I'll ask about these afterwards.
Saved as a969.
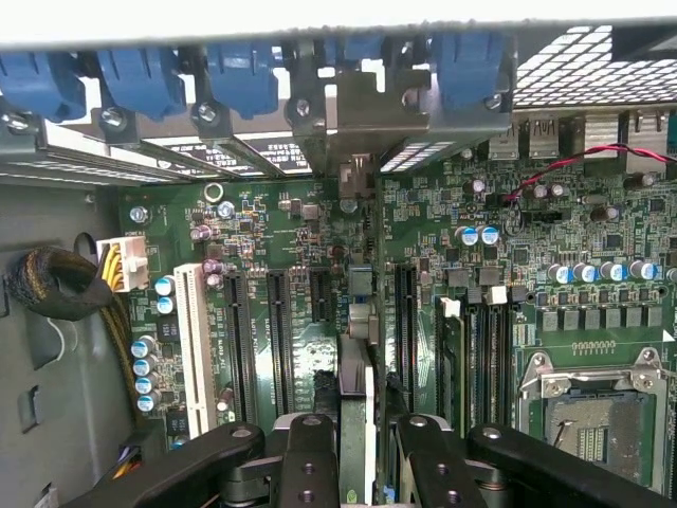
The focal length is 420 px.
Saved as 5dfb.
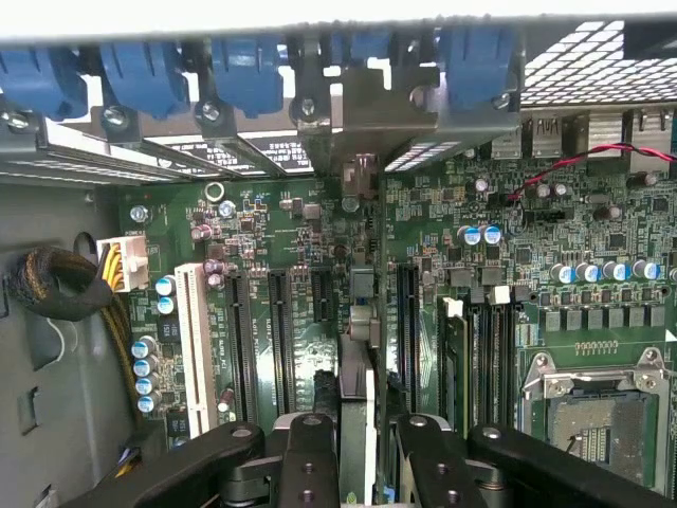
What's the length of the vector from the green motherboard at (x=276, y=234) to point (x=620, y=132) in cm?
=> 15.3 cm
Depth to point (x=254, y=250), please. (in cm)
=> 19.9 cm
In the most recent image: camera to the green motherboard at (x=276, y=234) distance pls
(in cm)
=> 19.9 cm
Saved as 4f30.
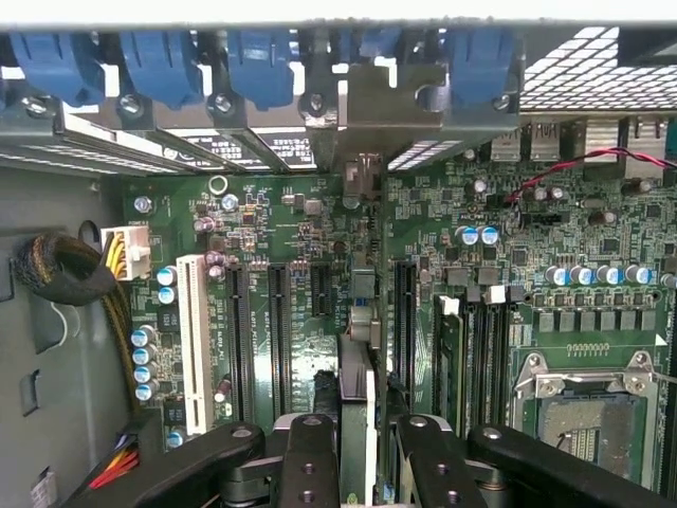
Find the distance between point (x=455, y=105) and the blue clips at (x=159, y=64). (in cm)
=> 6.1 cm
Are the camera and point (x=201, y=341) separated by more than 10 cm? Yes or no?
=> Yes
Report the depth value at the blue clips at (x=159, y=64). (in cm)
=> 7.7 cm
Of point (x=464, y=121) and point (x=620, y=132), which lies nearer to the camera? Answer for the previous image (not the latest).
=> Point (x=464, y=121)
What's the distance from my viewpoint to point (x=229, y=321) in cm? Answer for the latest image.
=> 20.6 cm
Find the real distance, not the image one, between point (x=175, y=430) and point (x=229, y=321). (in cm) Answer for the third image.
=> 6.3 cm
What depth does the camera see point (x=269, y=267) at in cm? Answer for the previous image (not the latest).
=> 20.1 cm
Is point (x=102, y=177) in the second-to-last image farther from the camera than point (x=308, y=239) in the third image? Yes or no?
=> No
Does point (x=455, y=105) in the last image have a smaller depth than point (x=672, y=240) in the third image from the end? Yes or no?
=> Yes
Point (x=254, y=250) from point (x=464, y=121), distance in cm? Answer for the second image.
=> 13.2 cm
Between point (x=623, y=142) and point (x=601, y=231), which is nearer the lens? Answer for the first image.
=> Point (x=623, y=142)
